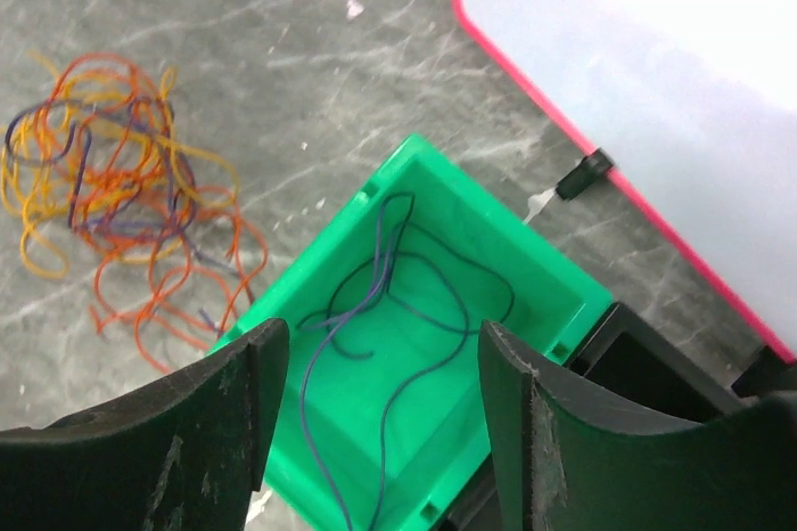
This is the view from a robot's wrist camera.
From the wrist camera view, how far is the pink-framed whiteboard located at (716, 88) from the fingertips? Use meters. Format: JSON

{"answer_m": 0.221}

